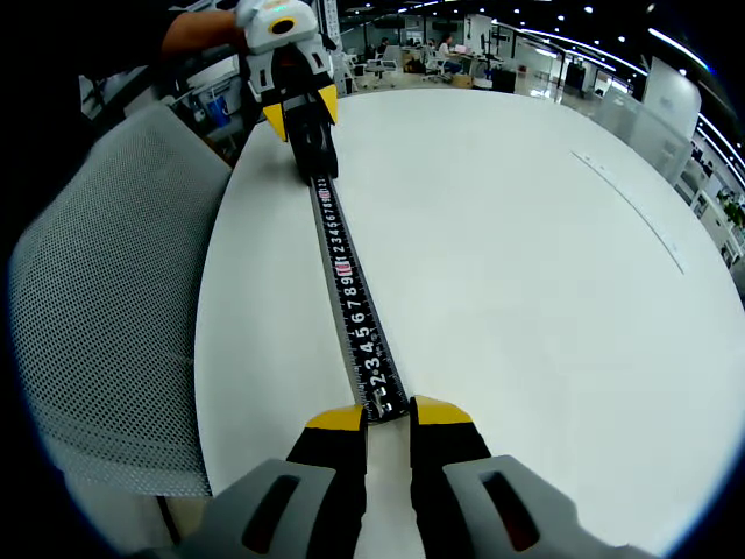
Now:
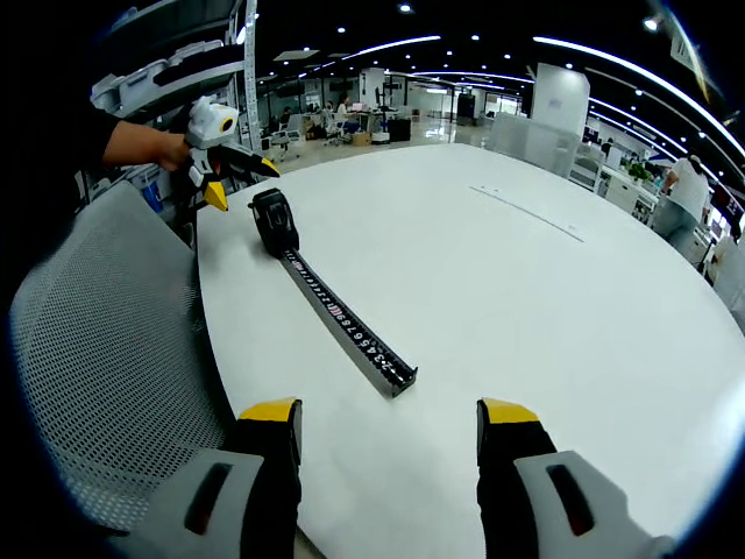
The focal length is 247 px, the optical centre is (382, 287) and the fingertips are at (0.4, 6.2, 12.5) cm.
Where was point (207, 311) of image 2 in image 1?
[212, 240]
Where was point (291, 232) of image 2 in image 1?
[327, 155]
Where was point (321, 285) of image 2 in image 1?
[342, 228]
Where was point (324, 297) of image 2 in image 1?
[337, 245]
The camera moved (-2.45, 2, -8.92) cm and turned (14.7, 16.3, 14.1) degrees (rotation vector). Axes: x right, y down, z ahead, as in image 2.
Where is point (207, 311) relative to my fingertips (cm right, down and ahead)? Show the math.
Same point in image 1: (212, 240)
Lens distortion: significant, but it mostly cancels in the depth
Without the rotation = (212, 240) rotated by (-14.7, -16.3, -14.1) degrees = (77, 366)
Shift in x = 77 - 207 = -130 px
Pixels from centre = 77 - 382 = -305 px
Depth = (focal length * move right - pixels from centre * move ahead) / shift = (247 * (-2.45) - (-305) * (-8.92)) / (-130) = (-605.15 - 2720.6) / (-130) = -3325.75 / (-130) = 25.6 cm
Right of the camera: about -22.1 cm
Down from the camera: about 3.0 cm
From the fingertips = (right, down, depth) - fingertips = (-22.1, 3.0, 25.6) - (0.4, 6.2, 12.5) = (-22.5, -3.2, 13.1) cm
Between the fingers? no
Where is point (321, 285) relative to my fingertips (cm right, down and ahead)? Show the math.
Same point in image 1: (342, 228)
Lens distortion: small
Without the rotation = (342, 228) rotated by (-14.7, -16.3, -14.1) degrees = (260, 311)
Shift in x = 260 - 321 = -61 px
Pixels from centre = 260 - 382 = -122 px
Depth = (focal length * move right - pixels from centre * move ahead) / shift = (247 * (-2.45) - (-122) * (-8.92)) / (-61) = (-605.15 - 1088.24) / (-61) = -1693.39 / (-61) = 27.8 cm
Right of the camera = (x - centre x) * depth / focal length = (321 - 382) * 27.8 / 247 = -6.9 cm
Down from the camera = (y - centre y) * depth / focal length = (285 - 287) * 27.8 / 247 = -0.2 cm
From the fingertips = (right, down, depth) - fingertips = (-6.9, -0.2, 27.8) - (0.4, 6.2, 12.5) = (-7.3, -6.4, 15.3) cm
Between the fingers? no
